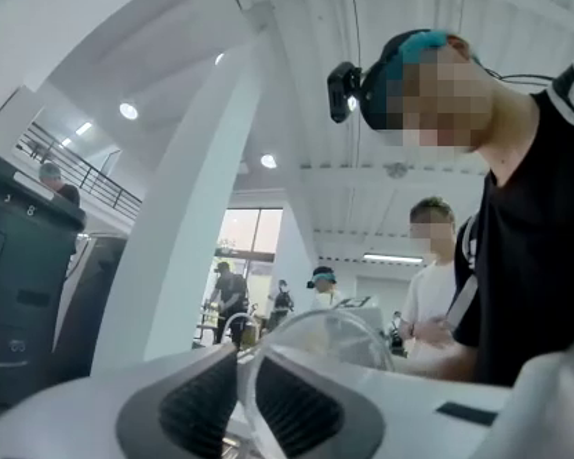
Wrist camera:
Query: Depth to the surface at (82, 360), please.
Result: Roughly 520 mm.
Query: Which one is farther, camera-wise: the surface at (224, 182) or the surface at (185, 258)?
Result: The more distant is the surface at (224, 182).
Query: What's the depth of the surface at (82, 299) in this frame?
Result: Its depth is about 637 mm.
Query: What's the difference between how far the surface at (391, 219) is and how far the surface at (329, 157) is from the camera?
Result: Approximately 1014 mm.
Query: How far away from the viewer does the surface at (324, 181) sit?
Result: 2511 mm from the camera.
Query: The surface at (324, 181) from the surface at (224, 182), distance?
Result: approx 1936 mm
